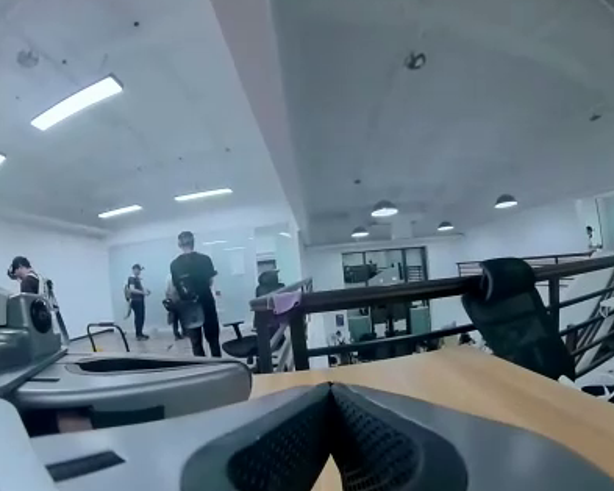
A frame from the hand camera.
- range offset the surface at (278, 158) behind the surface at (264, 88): 0.914 meters.
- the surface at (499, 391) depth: 0.426 meters.
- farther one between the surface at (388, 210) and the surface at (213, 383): The surface at (388, 210).
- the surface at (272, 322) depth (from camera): 0.977 meters.
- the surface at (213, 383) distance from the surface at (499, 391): 0.708 meters.
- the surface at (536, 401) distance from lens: 0.330 meters.
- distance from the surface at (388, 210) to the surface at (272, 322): 3.676 meters.
